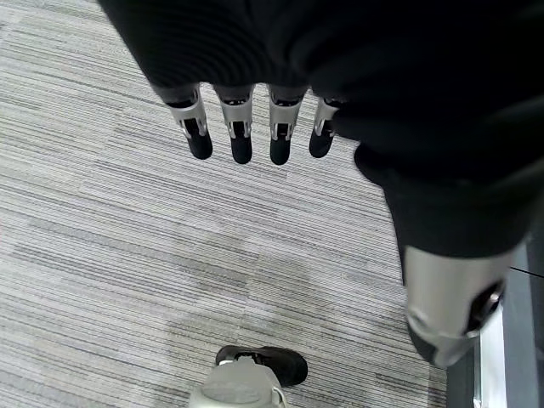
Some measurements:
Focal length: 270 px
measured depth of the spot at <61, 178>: 66 cm.
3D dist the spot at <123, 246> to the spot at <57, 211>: 18 cm.
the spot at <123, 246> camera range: 62 cm.
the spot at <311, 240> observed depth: 68 cm.
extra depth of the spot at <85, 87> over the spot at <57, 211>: 14 cm.
